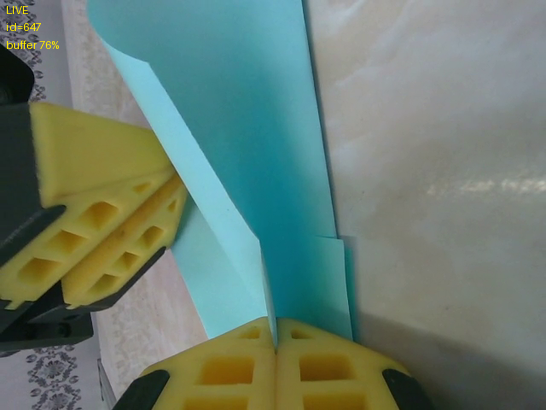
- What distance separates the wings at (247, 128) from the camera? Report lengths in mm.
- Roughly 89mm
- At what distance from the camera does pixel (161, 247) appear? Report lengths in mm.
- Roughly 133mm
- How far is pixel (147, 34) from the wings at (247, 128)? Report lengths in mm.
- Roughly 37mm
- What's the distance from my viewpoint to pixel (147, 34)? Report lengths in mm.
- Roughly 89mm
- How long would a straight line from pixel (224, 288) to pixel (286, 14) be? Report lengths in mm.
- Roughly 89mm
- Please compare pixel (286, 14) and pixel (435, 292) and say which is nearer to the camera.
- Pixel (435, 292)
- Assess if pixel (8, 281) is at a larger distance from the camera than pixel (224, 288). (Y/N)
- N
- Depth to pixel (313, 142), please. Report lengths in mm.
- Roughly 82mm
